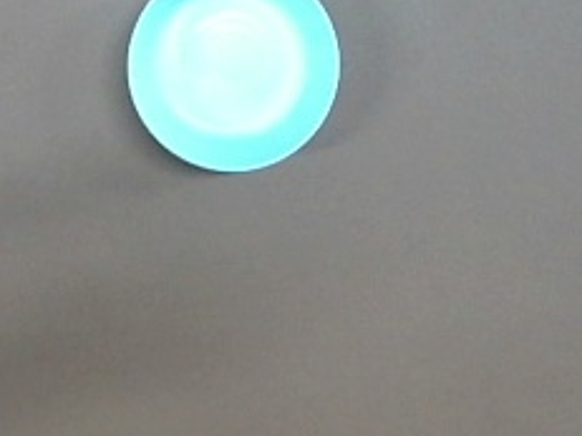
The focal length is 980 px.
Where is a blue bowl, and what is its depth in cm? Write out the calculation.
Location: (233, 49)
Edges: (129, 65), (338, 65)
Apparent span = 338 − 129 = 209 px
Real span ≈ 12.4 cm
Depth = focal length × real span ÷ apparent span = 980 × 12.4 ÷ 209 = 58.1 cm
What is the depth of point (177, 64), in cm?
59.2
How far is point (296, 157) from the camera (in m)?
0.610
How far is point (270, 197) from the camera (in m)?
0.615
